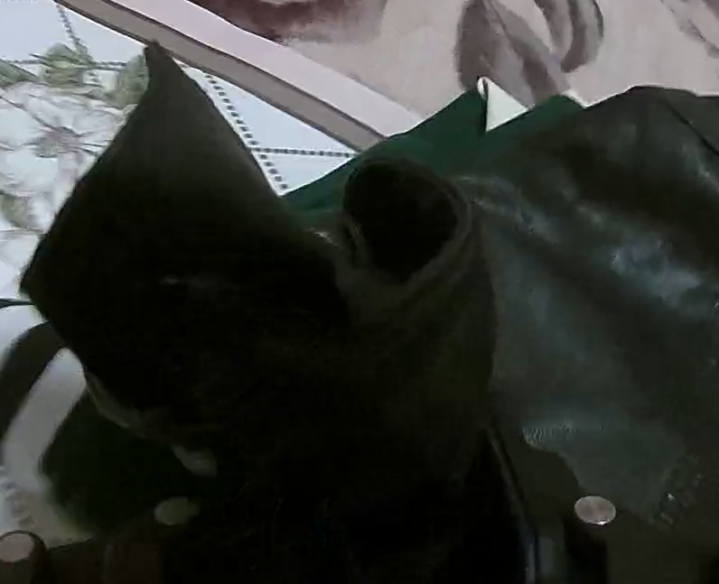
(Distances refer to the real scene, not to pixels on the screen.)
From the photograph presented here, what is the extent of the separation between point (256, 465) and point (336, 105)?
0.847ft

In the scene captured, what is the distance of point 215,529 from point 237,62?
278 mm

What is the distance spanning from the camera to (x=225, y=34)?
29.6 centimetres

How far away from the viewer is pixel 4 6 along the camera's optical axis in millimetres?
238

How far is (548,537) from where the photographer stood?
6.9cm

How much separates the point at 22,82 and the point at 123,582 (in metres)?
0.266

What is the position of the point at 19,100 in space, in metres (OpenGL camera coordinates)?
(-0.172, 0.093, -0.227)

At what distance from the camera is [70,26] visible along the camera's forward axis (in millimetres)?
253

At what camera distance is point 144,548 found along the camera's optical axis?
6.6 cm

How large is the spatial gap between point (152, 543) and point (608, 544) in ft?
0.203

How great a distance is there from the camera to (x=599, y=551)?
0.210 feet

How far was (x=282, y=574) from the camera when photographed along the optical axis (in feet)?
0.239

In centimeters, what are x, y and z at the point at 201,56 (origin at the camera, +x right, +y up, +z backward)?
(-9.1, 13.3, -28.6)

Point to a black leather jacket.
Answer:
(630, 281)

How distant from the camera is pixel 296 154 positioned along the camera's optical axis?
283 millimetres

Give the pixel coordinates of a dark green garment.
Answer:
(422, 136)
